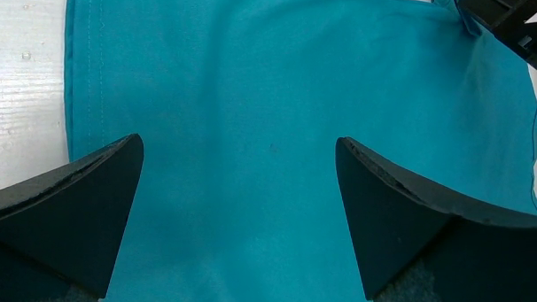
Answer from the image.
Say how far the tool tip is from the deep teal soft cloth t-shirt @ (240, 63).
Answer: 127mm
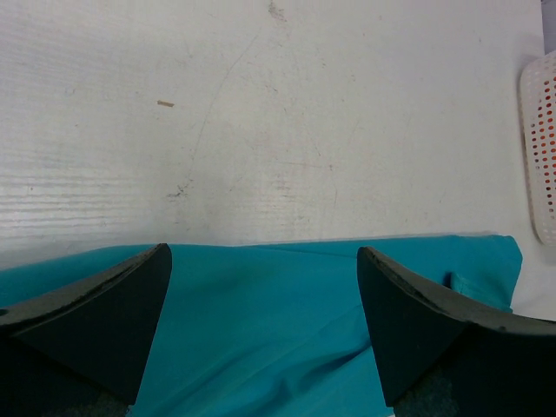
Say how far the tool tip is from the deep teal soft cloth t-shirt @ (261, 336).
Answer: 104mm
